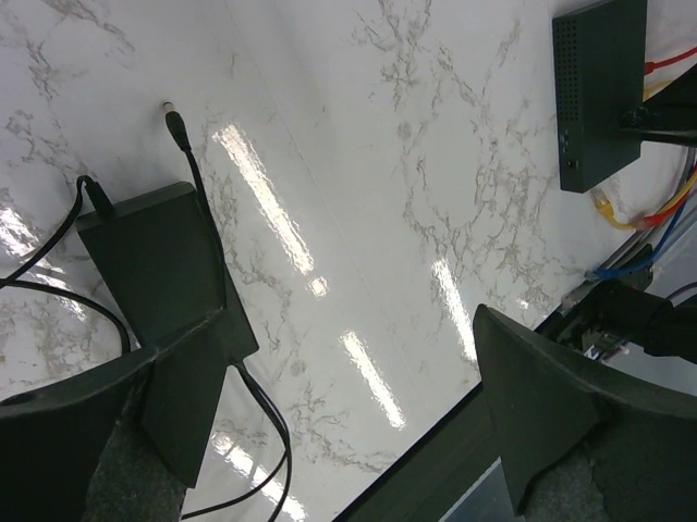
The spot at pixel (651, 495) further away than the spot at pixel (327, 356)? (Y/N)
N.
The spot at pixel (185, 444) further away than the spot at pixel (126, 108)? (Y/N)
N.
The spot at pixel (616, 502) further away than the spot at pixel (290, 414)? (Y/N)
N.
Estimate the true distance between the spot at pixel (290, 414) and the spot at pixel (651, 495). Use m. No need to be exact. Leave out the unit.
0.30
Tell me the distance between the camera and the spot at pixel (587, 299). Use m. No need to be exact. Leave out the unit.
0.51
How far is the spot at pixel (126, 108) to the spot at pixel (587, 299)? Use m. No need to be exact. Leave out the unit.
0.51
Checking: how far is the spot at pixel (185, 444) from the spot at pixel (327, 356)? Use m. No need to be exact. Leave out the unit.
0.23
